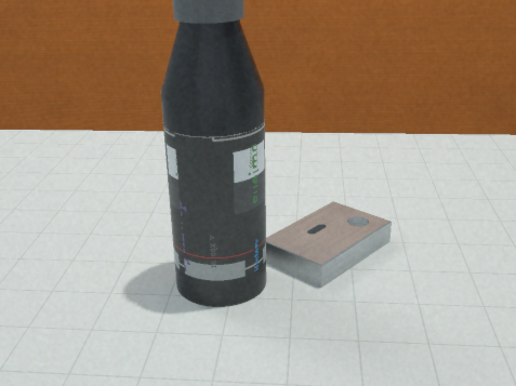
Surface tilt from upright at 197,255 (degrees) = 0
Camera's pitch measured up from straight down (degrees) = 65
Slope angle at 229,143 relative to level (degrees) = 90
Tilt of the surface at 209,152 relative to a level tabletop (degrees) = 90
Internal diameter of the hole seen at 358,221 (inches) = 0.5
